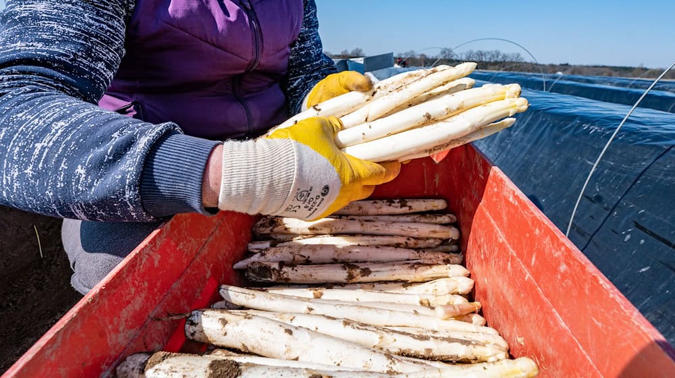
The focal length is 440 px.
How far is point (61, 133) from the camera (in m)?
0.306
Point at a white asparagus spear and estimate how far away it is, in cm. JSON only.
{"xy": [340, 311], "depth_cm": 38.8}
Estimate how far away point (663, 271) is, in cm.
46.7
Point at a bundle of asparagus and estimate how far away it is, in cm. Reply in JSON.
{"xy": [419, 115], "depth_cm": 41.2}
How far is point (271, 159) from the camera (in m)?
0.343
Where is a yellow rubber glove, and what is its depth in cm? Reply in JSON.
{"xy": [327, 171], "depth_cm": 36.9}
